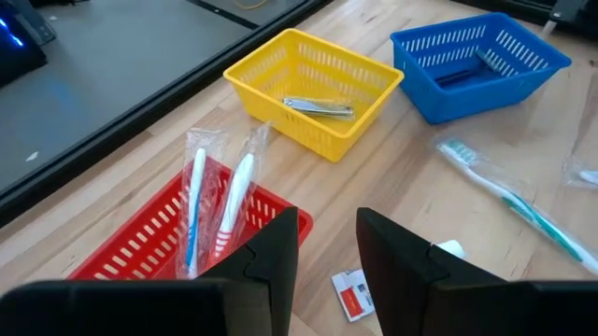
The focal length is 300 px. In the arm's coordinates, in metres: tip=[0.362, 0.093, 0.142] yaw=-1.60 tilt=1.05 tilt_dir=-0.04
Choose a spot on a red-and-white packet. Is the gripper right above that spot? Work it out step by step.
Red-and-white packet: pixel (355, 294)
Going straight down, the gripper lands at: (316, 324)
Error right in the image ≈ 0.030 m
Error up in the image ≈ 0.020 m
Image right, in the arm's axes = (cos(yaw), sin(yaw)) = (cos(-1.60), sin(-1.60)) = (-0.029, -1.000)
Image up, in the arm's axes = (-sin(yaw), cos(yaw)) = (1.000, -0.029)
Move = error right · image right + error up · image up = 0.030 · (-0.029, -1.000) + 0.020 · (1.000, -0.029) = (0.019, -0.031) m
New position = tip + move = (0.362, 0.093) + (0.019, -0.031) = (0.381, 0.062) m
Distance to move = √(0.019² + (-0.031)²) = 0.036 m
Lined up (within 0.02 m)? 0.036 ≥ 0.02, so no
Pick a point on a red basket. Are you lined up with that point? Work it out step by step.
Red basket: pixel (140, 247)
Going straight down, the gripper lands at: (316, 324)
Error right in the image ≈ -0.131 m
Error up in the image ≈ 0.046 m
Image right, in the arm's axes = (cos(yaw), sin(yaw)) = (cos(-1.60), sin(-1.60)) = (-0.029, -1.000)
Image up, in the arm's axes = (-sin(yaw), cos(yaw)) = (1.000, -0.029)
Move = error right · image right + error up · image up = -0.131 · (-0.029, -1.000) + 0.046 · (1.000, -0.029) = (0.050, 0.130) m
New position = tip + move = (0.362, 0.093) + (0.050, 0.130) = (0.412, 0.223) m
Distance to move = √(0.050² + 0.130²) = 0.139 m
Lined up (within 0.02 m)? 0.139 ≥ 0.02, so no
